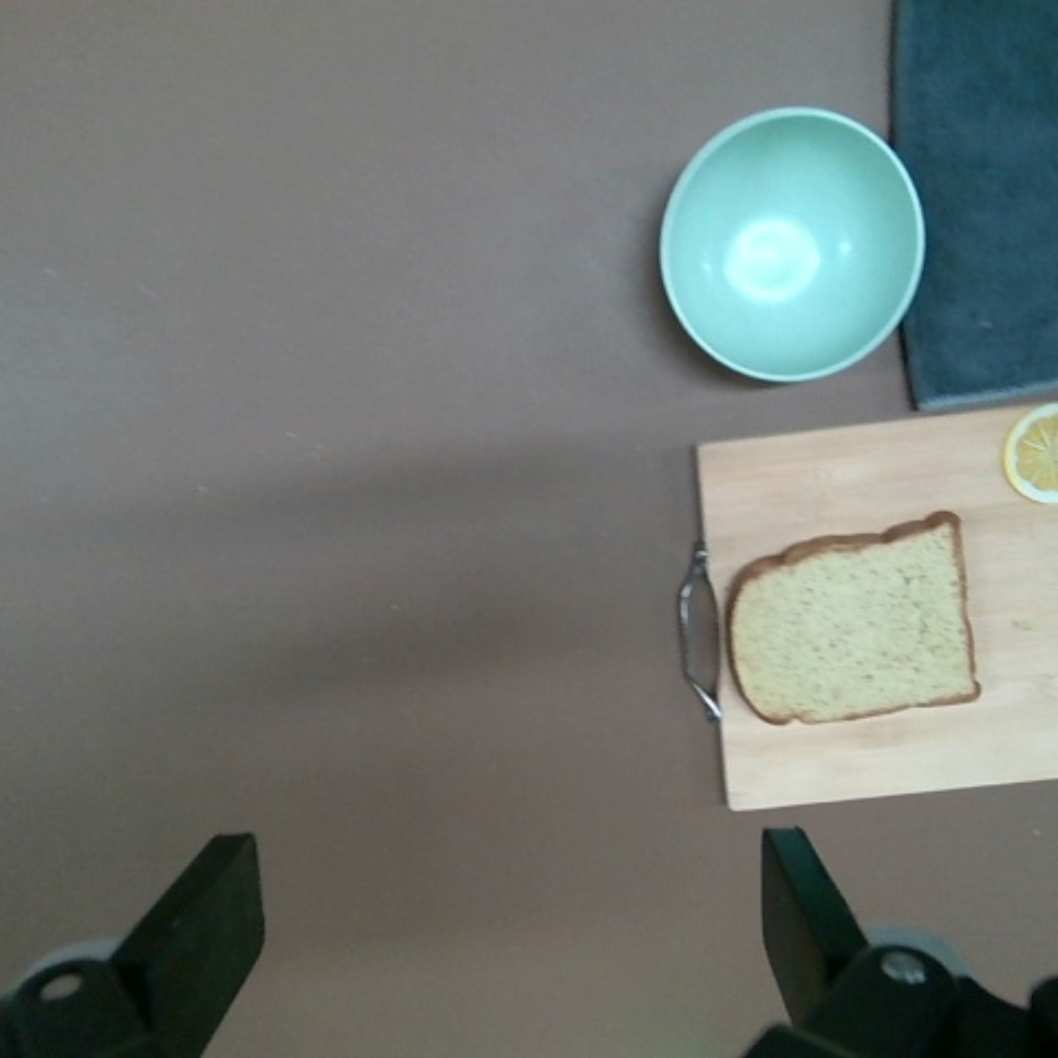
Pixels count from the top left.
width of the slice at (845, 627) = 0.147 meters
